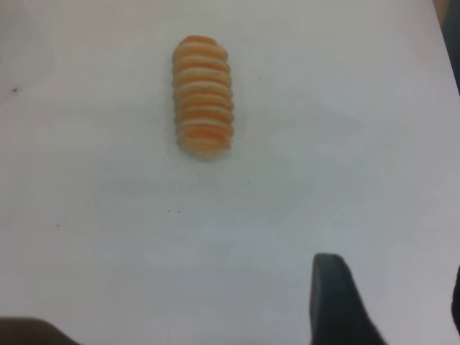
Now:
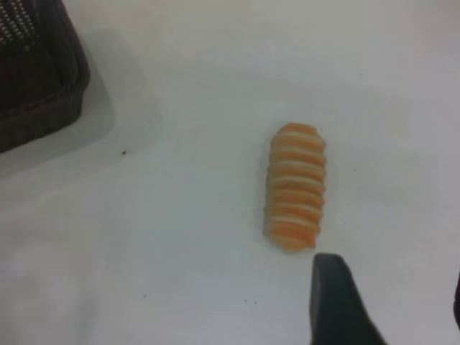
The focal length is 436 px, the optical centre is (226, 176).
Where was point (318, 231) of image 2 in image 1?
[231, 133]
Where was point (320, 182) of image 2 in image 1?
[227, 86]
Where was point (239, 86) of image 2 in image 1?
[132, 12]
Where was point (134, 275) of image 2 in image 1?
[44, 208]
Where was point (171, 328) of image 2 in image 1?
[94, 252]
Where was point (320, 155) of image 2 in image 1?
[223, 62]
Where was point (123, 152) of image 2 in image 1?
[14, 90]
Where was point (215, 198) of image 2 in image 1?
[123, 121]
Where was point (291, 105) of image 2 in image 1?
[188, 25]
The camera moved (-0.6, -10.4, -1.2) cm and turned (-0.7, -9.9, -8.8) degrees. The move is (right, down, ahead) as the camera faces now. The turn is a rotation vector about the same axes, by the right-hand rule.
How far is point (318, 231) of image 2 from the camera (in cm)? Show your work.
Same point in image 1: (231, 133)
Lens distortion: small
Corrected for the turn = (231, 133) rotated by (0.7, 9.9, 8.8) degrees = (314, 134)
Shift in y = 134 − 231 = -97 px
Pixels from centre = 134 − 176 = -42 px
Depth = (focal length × move down − pixels from centre × move ahead) ÷ shift = (436 × (-10.4) − (-42) × (-1.2)) ÷ (-97) = (-4534.4 − 50.4) ÷ (-97) = -4584.8 ÷ (-97) = 47.3 cm
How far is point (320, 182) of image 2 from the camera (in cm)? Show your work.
Same point in image 1: (227, 86)
Lens distortion: small
Corrected for the turn = (227, 86) rotated by (0.7, 9.9, 8.8) degrees = (318, 86)
Shift in y = 86 − 182 = -96 px
Pixels from centre = 86 − 176 = -90 px
Depth = (focal length × move down − pixels from centre × move ahead) ÷ shift = (436 × (-10.4) − (-90) × (-1.2)) ÷ (-96) = (-4534.4 − 108) ÷ (-96) = -4642.4 ÷ (-96) = 48.4 cm
